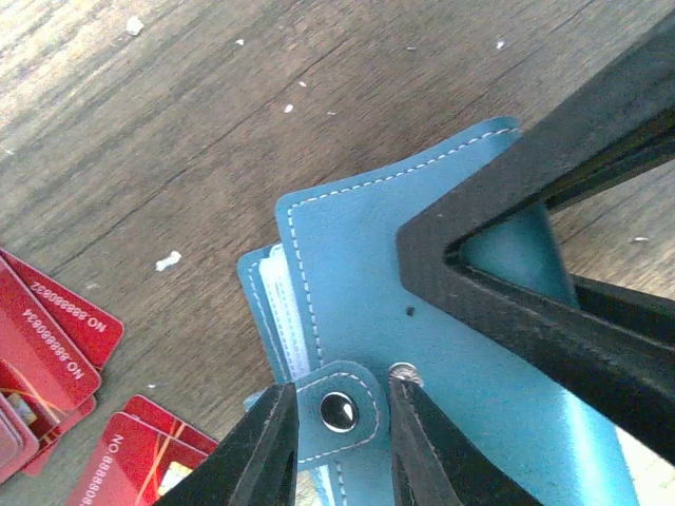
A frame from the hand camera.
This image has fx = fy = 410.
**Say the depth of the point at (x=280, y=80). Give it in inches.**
~5 inches

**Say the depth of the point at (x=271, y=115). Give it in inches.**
~5 inches

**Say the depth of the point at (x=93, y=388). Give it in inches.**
~5 inches

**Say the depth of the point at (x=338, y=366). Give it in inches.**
~4 inches

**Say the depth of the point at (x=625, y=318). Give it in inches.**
~3 inches

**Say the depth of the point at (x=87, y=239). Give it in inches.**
~5 inches

